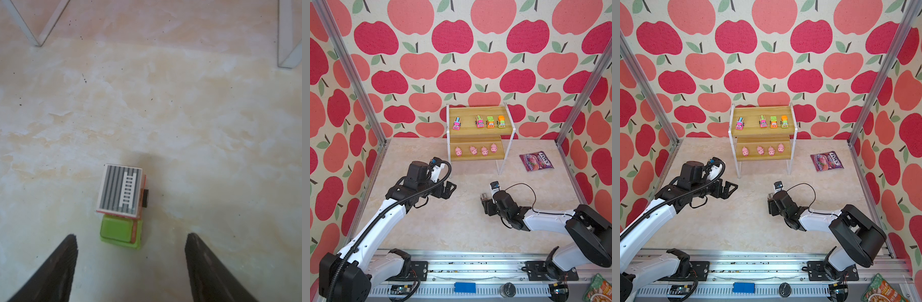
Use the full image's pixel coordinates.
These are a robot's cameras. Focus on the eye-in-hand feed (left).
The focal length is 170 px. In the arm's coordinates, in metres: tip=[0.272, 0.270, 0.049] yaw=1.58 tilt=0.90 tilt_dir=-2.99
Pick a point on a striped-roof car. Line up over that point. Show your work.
Striped-roof car: at (120, 190)
Going straight down, the gripper lands at: (132, 240)
Gap right in the picture ≈ -0.006 m
Gap up in the picture ≈ 0.028 m
Picture right, in the arm's axes = (cos(yaw), sin(yaw)) = (cos(1.58), sin(1.58)) = (-0.009, 1.000)
Picture up, in the arm's axes = (-sin(yaw), cos(yaw)) = (-1.000, -0.009)
Move = gap right × picture right + gap up × picture up = -0.006 × (-0.009, 1.000) + 0.028 × (-1.000, -0.009) = (-0.028, -0.006) m
Target = tip + move = (0.272, 0.270) + (-0.028, -0.006) = (0.244, 0.264) m
Length of the move = √((-0.028)² + (-0.006)²) = 0.029 m
Lined up before the move (within 0.02 m)? 0.029 ≥ 0.02, so no
